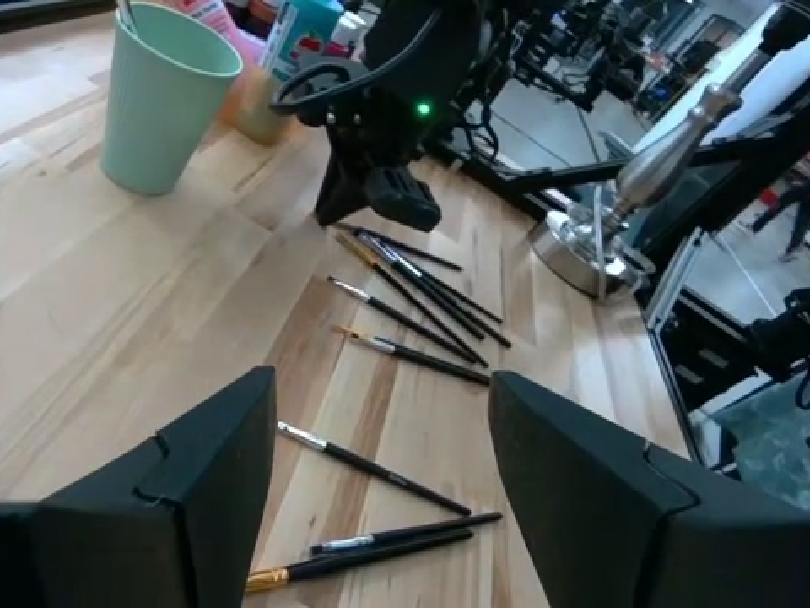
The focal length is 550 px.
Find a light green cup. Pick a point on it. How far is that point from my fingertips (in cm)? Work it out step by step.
Where the fingertips would meet: at (387, 404), depth ≈ 11.0 cm
Light green cup: at (176, 65), depth ≈ 32.0 cm
Forward = object depth − fingertip depth = 32.0 − 11.0 = 21.0 cm
Right of the fingertips ≈ -10.4 cm
Down from the fingertips ≈ -16.2 cm
Distance = √(forward² + right² + down²) = √(21.0² + (-10.4)² + (-16.2)²) = 28.5 cm
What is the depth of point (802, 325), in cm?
77.3
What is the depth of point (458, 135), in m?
0.776
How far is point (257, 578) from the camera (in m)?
0.248
